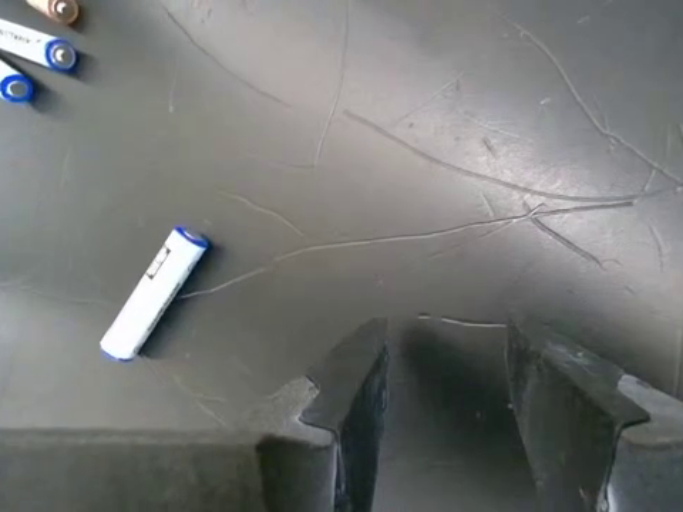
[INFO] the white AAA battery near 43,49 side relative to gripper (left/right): Left.
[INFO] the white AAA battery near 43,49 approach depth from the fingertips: 7.3 centimetres.
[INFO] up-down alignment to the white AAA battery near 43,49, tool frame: Up: 6.8 centimetres.
